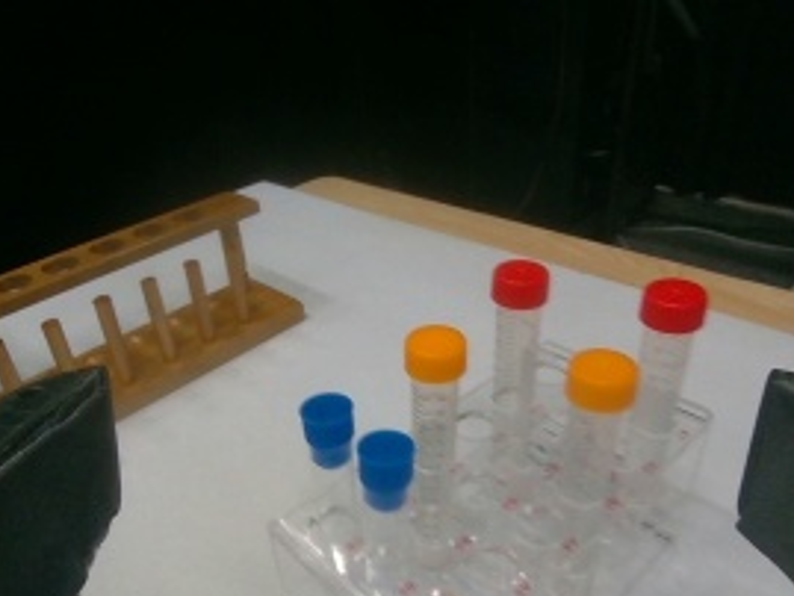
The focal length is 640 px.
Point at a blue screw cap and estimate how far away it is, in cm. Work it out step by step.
Location: (326, 411)
Opposite edges: (326, 393), (326, 467)
Size in pixels = 467 - 393 = 74 px
Physical size ~ 2.2 cm
Distance = focal length * physical size / size in pixels = 640 * 2.2 / 74 = 19.0 cm
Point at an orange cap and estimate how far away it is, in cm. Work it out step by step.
Location: (435, 340)
Opposite edges: (405, 354), (464, 354)
Size in pixels = 464 - 405 = 59 px
Physical size ~ 1.9 cm
Distance = focal length * physical size / size in pixels = 640 * 1.9 / 59 = 20.6 cm
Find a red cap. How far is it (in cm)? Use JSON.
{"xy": [674, 302], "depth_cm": 21.1}
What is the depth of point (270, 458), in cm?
34.9
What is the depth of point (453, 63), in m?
1.601
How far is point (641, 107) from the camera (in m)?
1.719
